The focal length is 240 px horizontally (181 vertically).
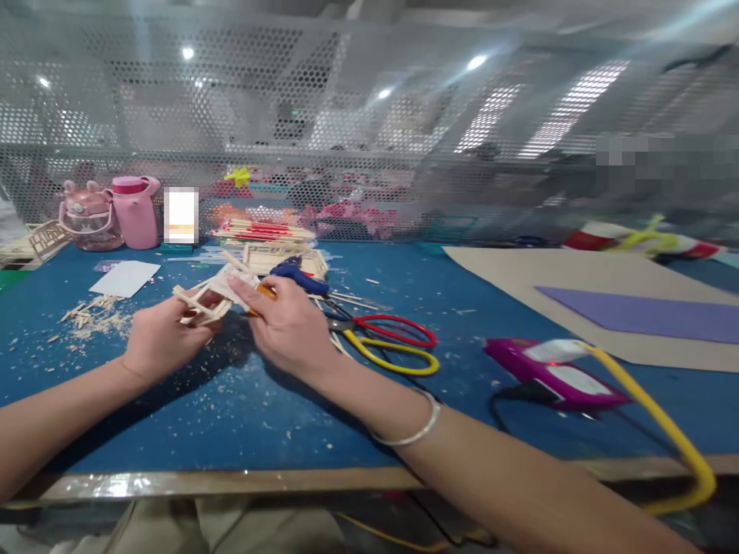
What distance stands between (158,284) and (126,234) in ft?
0.685

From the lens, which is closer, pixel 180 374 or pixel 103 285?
pixel 180 374

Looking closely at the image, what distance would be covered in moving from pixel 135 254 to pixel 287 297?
0.432 metres

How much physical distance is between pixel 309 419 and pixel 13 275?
1.939ft

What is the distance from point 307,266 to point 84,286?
1.431 feet

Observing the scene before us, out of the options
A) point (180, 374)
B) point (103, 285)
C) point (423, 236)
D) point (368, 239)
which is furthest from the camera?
point (423, 236)

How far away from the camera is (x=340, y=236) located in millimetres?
732

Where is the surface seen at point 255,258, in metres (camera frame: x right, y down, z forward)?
(-0.206, -0.051, 0.486)

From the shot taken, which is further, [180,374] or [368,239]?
[368,239]

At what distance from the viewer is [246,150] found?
46.8cm

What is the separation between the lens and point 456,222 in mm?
942

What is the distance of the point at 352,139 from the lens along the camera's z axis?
0.556 metres

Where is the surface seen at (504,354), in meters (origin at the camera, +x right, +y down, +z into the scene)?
(0.147, 0.130, 0.456)

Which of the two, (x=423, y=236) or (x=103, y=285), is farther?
(x=423, y=236)

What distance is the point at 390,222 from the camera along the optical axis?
0.858m

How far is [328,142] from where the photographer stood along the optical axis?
0.537 metres

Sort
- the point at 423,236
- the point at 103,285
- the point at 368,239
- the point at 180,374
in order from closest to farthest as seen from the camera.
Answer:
1. the point at 180,374
2. the point at 103,285
3. the point at 368,239
4. the point at 423,236

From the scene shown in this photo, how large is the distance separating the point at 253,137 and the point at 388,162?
305 millimetres

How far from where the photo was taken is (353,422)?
10.95 inches

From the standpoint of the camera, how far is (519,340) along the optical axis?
47.9 cm

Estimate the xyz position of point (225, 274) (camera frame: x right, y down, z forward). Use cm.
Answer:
(-13.2, -0.3, 23.0)

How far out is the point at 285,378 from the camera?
0.283 meters

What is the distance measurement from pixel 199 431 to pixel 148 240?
1.605ft
